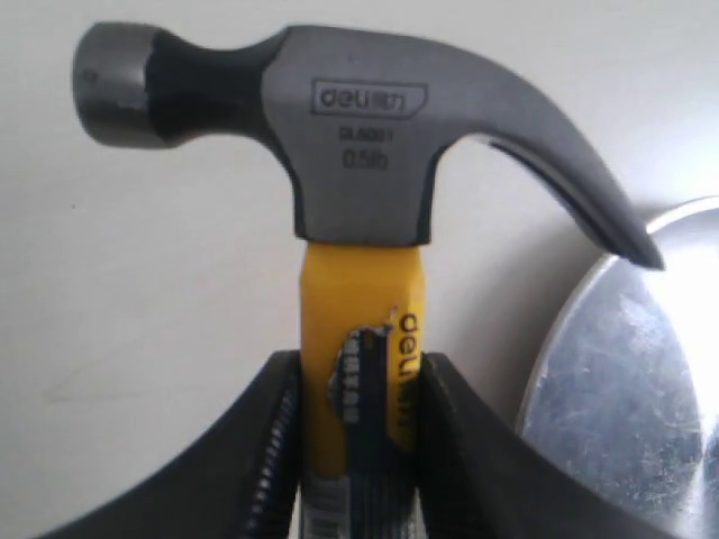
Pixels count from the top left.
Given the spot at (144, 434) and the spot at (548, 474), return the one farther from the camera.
the spot at (144, 434)
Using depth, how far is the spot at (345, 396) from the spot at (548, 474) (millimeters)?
around 37 mm
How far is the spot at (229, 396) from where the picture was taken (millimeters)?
around 162 mm
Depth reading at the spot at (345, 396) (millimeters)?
around 99 mm
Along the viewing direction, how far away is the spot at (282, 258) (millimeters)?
around 169 mm
